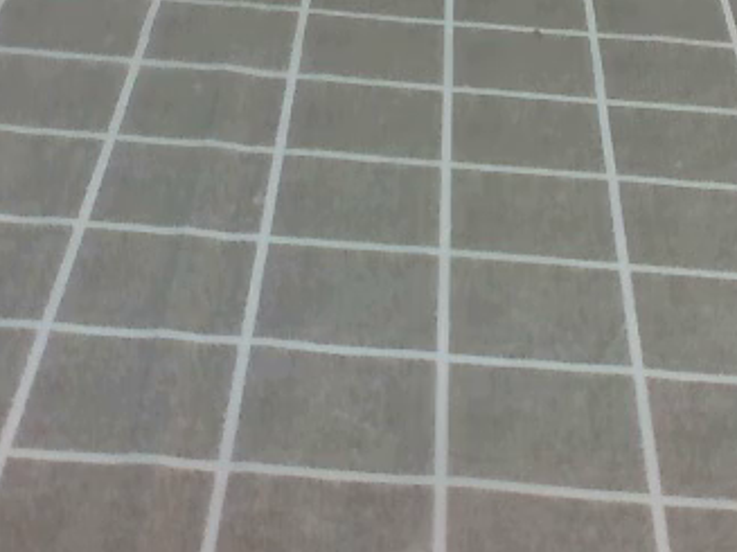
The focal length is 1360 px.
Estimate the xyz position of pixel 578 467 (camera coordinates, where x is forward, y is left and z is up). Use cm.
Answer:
(31.7, -4.8, -4.4)

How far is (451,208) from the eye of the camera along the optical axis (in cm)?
38.3

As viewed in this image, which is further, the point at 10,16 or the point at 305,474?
the point at 10,16

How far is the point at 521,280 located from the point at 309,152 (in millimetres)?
78

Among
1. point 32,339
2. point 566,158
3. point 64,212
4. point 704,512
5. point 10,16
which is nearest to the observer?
point 704,512

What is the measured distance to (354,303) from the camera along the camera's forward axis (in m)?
0.352

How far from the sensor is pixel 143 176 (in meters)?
0.386

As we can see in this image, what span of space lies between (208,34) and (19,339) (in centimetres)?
14.5

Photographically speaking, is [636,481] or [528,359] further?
[528,359]

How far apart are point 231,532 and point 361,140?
14.7cm

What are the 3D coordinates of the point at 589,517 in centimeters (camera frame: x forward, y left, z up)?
(30.6, -4.9, -5.4)

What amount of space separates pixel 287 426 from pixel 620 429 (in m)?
0.079

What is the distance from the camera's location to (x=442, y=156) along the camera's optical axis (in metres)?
0.402

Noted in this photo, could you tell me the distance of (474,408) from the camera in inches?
12.91

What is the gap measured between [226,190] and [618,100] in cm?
13.2

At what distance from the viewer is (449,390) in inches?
13.06

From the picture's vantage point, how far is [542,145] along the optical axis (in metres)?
0.409

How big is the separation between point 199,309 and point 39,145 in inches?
3.25

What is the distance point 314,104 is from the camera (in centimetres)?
41.7

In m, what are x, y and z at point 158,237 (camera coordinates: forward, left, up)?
(0.367, 0.056, 0.010)

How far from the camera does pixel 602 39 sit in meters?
0.455

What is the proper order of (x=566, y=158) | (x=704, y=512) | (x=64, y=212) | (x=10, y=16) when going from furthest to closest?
(x=10, y=16) → (x=566, y=158) → (x=64, y=212) → (x=704, y=512)

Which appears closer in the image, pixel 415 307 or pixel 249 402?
pixel 249 402
